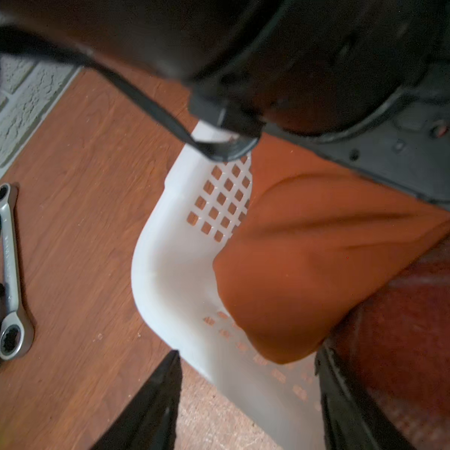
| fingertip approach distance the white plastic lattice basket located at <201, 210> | 9.7 centimetres. |
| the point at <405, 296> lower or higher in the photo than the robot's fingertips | Higher. |
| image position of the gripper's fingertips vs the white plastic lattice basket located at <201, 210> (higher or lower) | Lower. |
